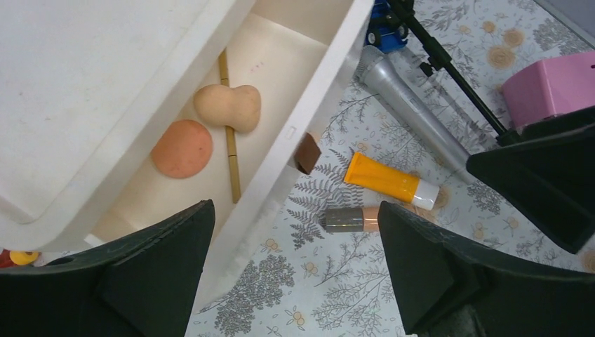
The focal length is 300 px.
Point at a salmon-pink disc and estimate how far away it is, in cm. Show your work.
Position in the image: (182, 150)
Edges: (165, 175), (202, 126)
Apparent span = √((202 − 165)² + (175 − 126)²) = 61 px
True span ≈ 5.1 cm
Depth = focal length × true span ÷ apparent span = 300 × 5.1 ÷ 61 = 25.1 cm
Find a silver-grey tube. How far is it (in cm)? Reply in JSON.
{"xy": [377, 74], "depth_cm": 40.8}
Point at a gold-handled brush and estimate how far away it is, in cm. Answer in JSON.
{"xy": [224, 74], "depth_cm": 27.3}
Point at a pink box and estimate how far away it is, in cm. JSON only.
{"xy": [548, 90], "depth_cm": 33.9}
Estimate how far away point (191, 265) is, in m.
0.122
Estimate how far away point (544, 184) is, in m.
0.167
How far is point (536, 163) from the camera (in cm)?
17.0
